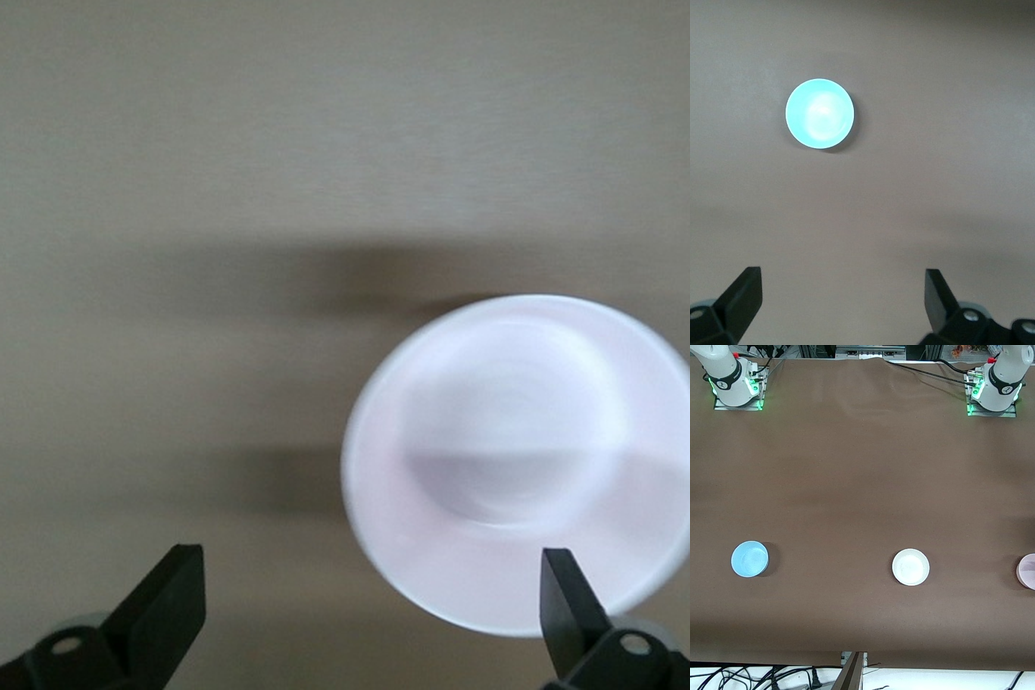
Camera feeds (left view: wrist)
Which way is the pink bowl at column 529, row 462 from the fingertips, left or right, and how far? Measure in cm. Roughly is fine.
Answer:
right 6 centimetres
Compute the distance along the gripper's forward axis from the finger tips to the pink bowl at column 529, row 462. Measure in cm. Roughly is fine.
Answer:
7 centimetres
